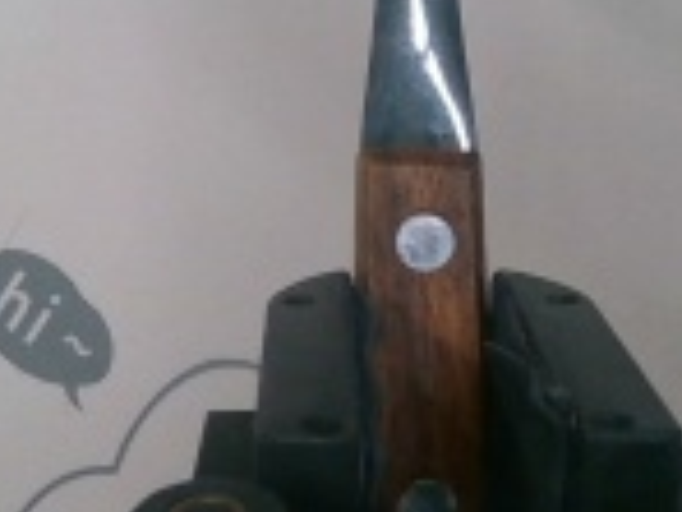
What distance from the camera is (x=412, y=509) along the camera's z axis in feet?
0.28

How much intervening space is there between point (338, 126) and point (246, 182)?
0.063 feet

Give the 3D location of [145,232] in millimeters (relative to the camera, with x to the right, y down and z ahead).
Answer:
(-36, -4, 182)

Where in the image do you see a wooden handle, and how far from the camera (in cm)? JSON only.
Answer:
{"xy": [421, 435], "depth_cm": 8.7}

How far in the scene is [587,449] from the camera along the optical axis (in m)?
0.07

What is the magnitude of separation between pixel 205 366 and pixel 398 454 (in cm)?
9.3

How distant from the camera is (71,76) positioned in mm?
192

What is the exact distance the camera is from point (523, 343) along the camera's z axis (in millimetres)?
87

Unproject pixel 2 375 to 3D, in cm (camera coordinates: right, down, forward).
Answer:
(-6.2, 2.2, 18.1)

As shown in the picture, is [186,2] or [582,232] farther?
[186,2]

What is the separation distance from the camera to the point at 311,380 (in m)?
0.08

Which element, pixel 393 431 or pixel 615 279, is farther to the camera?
pixel 615 279

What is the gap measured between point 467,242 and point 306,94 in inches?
3.88

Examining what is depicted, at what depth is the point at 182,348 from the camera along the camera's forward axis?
0.579 ft

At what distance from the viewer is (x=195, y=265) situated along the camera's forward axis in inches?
7.06

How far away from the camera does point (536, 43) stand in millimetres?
177

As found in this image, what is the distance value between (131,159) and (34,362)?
0.04 meters

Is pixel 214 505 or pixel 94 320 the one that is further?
pixel 94 320
